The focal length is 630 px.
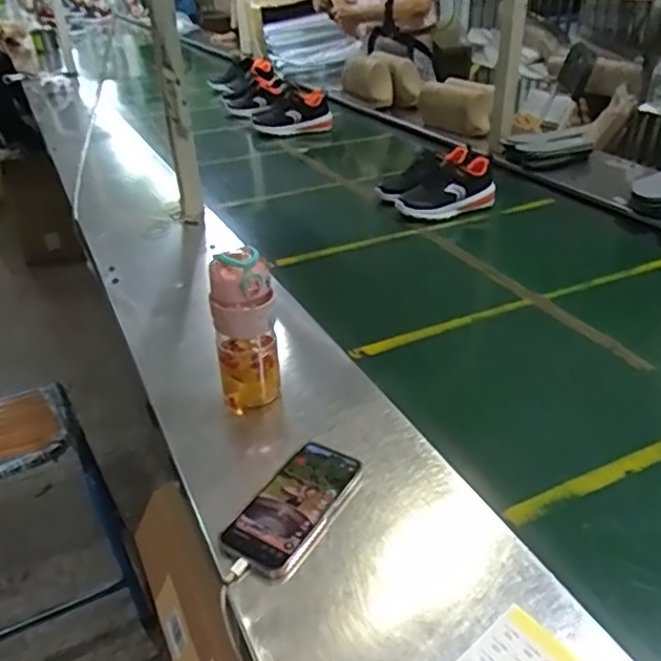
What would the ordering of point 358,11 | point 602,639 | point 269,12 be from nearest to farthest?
point 602,639, point 358,11, point 269,12

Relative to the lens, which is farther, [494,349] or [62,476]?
[62,476]

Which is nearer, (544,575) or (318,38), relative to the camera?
(544,575)

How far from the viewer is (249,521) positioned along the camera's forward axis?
24.08 inches

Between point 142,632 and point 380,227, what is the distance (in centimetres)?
98.7

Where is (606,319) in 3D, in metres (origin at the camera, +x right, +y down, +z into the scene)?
(0.555, -0.022, 1.267)

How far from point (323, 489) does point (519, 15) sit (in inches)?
49.49

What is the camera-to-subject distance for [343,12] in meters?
2.18

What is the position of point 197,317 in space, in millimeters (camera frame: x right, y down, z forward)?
(-199, -20, 948)

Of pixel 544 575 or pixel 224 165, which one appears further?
pixel 224 165

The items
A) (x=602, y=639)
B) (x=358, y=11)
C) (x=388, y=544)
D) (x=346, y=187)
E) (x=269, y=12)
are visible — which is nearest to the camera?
(x=602, y=639)

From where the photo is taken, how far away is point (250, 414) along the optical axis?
0.79 meters

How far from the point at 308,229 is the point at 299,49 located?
1420mm

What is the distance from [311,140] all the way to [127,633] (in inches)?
54.83

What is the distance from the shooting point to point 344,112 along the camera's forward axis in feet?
6.46

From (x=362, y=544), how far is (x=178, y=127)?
91.7 centimetres

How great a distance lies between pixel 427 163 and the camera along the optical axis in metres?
1.36

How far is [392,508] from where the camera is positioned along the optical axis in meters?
0.63

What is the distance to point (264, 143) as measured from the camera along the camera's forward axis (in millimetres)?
1850

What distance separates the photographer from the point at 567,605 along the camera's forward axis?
0.54 m

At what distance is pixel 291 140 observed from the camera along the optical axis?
6.206 feet

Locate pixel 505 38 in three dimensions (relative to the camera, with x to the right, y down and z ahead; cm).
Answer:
(40.7, -68.0, 146.8)

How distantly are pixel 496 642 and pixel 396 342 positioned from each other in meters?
0.49
